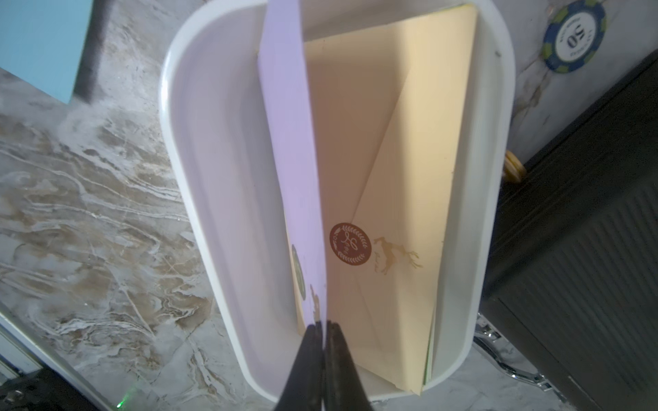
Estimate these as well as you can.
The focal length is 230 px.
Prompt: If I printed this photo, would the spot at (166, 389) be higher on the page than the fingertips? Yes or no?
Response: No.

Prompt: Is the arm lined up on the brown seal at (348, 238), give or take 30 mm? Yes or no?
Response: Yes.

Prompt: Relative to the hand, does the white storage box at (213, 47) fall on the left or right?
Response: That's left.

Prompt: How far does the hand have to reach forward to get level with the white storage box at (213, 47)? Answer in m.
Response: About 0.062 m.

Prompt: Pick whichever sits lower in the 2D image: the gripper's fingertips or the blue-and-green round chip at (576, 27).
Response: In the 2D image, the gripper's fingertips appear lower than the blue-and-green round chip at (576, 27).

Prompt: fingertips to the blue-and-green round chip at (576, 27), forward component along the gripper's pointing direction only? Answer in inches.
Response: 5.0 in or so.

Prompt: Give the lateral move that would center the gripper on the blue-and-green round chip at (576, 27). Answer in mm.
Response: Maybe 169 mm to the right.

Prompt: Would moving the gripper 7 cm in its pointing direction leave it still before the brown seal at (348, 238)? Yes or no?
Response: No.

